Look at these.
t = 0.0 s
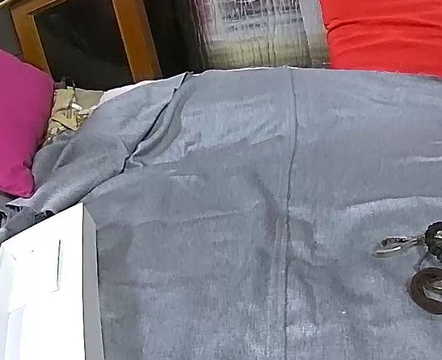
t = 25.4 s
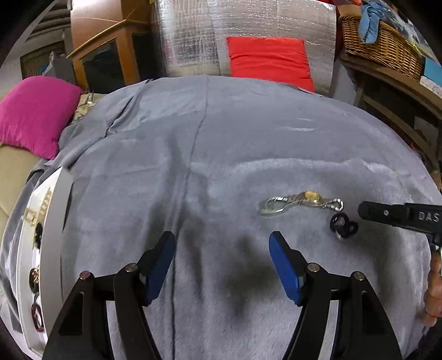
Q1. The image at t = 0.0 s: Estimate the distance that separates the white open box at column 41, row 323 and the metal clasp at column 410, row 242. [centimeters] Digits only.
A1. 40.9

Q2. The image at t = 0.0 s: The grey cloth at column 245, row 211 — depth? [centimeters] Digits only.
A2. 49.3

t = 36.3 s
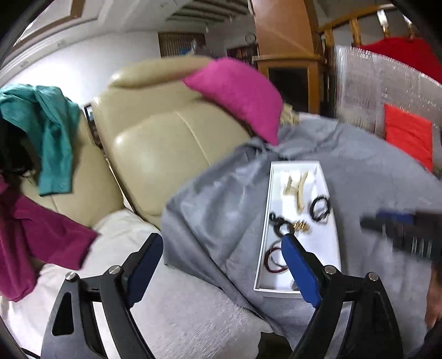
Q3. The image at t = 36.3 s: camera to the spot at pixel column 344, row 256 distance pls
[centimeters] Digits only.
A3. 23.5

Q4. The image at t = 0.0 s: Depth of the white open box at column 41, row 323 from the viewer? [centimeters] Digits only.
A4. 39.8

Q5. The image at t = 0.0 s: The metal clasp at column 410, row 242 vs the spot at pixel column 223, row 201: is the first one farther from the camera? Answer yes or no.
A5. no

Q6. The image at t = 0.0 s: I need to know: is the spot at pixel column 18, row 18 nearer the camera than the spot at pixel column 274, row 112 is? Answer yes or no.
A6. no

